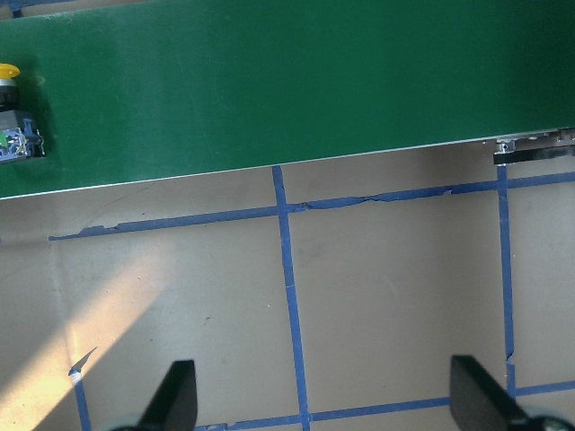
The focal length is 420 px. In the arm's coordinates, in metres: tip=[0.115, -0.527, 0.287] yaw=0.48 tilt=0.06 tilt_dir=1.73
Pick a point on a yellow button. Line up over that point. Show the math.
Yellow button: at (9, 71)
Where the gripper would land: (296, 255)
Offset right in the image: about -0.240 m
Offset up in the image: about 0.175 m
Image right, in the arm's axes = (cos(yaw), sin(yaw)) = (cos(0.48), sin(0.48)) = (0.887, 0.462)
Image up, in the arm's axes = (-sin(yaw), cos(yaw)) = (-0.462, 0.887)
Move = offset right * image right + offset up * image up = -0.240 * (0.887, 0.462) + 0.175 * (-0.462, 0.887) = (-0.294, 0.044) m
Goal = tip + move = (0.115, -0.527) + (-0.294, 0.044) = (-0.179, -0.483) m
Length of the move = sqrt((-0.294)^2 + 0.044^2) = 0.297 m
Lined up already (within 0.02 m)? 0.297 >= 0.02, so no
